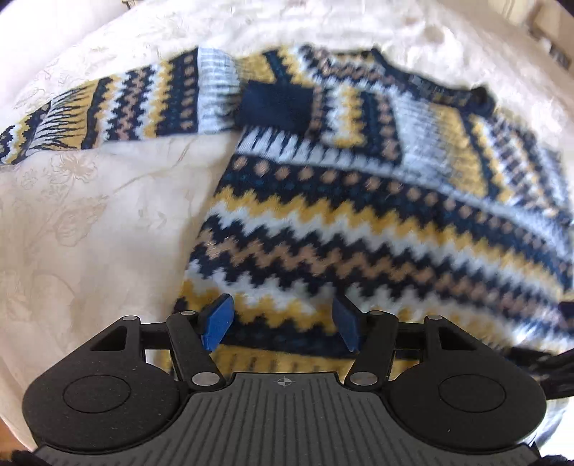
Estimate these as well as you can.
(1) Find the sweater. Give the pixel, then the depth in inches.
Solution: [359, 229], 6.6in
